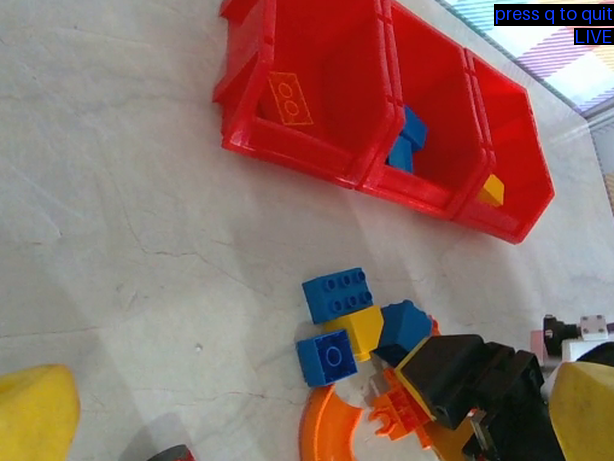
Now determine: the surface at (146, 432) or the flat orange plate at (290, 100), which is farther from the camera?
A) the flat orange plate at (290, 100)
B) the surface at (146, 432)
A) the flat orange plate at (290, 100)
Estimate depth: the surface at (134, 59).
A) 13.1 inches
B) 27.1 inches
A) 13.1 inches
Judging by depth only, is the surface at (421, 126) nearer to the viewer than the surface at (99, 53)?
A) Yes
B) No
B) No
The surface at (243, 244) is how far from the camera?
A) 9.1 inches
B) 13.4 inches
B) 13.4 inches
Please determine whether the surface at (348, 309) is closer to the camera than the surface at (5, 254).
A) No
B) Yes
A) No
